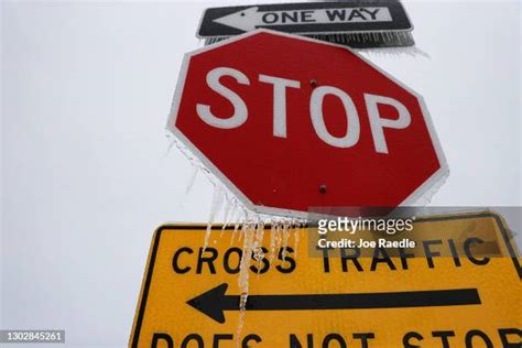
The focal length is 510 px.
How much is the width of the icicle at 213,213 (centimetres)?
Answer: I'd put it at 1.5 cm.
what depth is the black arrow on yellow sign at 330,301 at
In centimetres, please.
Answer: About 143.1 cm from the camera.
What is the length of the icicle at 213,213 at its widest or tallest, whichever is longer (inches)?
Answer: Best guess, 6.7 in.
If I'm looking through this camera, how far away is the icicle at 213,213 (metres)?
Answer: It's 1.361 m away.
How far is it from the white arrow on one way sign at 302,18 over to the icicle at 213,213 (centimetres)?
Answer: Best guess: 94.8 cm.
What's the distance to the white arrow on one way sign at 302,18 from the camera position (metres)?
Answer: Depth: 1.939 m.
